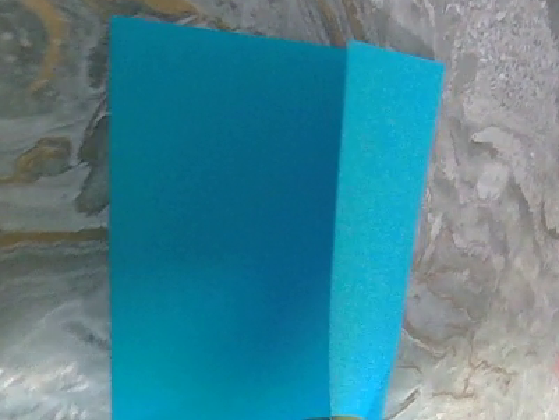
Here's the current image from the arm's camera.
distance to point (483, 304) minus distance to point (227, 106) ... 12 centimeters
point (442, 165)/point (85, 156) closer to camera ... point (85, 156)
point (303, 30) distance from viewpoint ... 12 centimeters
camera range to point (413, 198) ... 16 centimeters
